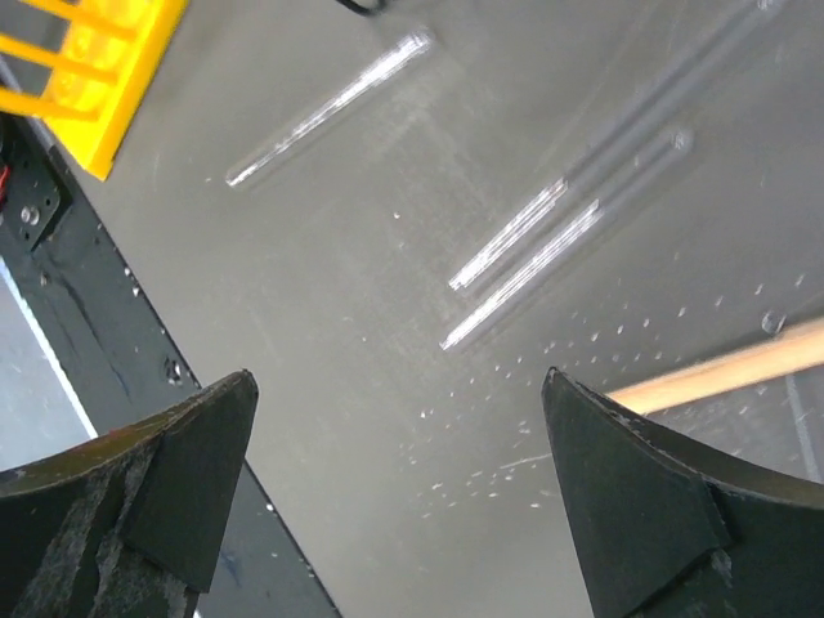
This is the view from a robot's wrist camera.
Prompt: Suppose the yellow rack at pixel (104, 65) gets bumped rightward in the photo. Does that move it toward the centre?
Response: yes

Prompt: Suppose the yellow rack at pixel (104, 65) gets bumped leftward in the photo. Does that move it toward the centre?
Response: no

